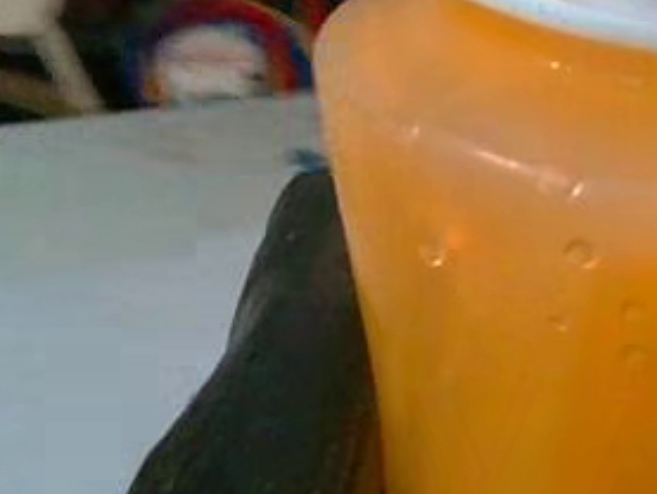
camera range to the spot at [316, 438] - 6.0 centimeters
the spot at [515, 490] vs the spot at [8, 193] farther - The spot at [8, 193]
the spot at [515, 490] to the spot at [8, 193] dist - 101.8 centimeters
the spot at [449, 300] camera depth - 5.9 centimeters
the spot at [594, 77] distance to camera - 5.6 centimeters
depth reading for the spot at [546, 55] - 5.7 centimeters
